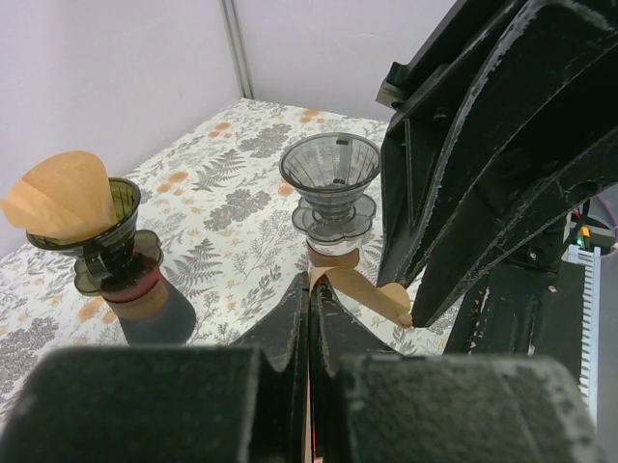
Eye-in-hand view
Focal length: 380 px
Camera-to-pixel [575, 19] range? Tell me briefly.
From where the picture was taken, pixel [575, 19] is about 8.3 centimetres away.

From where this photo was taken, how far away is pixel [66, 158]? Tell me briefly.
Along the camera's viewing axis, pixel [66, 158] is 35.7 centimetres out.

How long would a straight line from pixel [477, 149] to pixel [66, 158] be? Tell me briefly.
The actual distance between pixel [477, 149] and pixel [66, 158] is close to 37.8 centimetres.

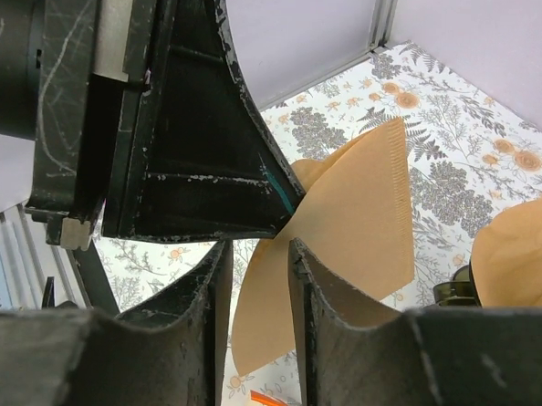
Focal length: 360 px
Camera-to-pixel [266, 397] range? Tell me briefly.
From where the picture was taken, pixel [266, 397] is about 29.5 centimetres away.

From where this photo was taken, how far away is pixel [407, 203]? Tell me briefly.
Along the camera's viewing axis, pixel [407, 203] is 16.4 centimetres out.

How long would a straight line from pixel [414, 213] to pixel [520, 400] be? Tell me briefly.
The actual distance between pixel [414, 213] and pixel [520, 400] is close to 53.4 centimetres.

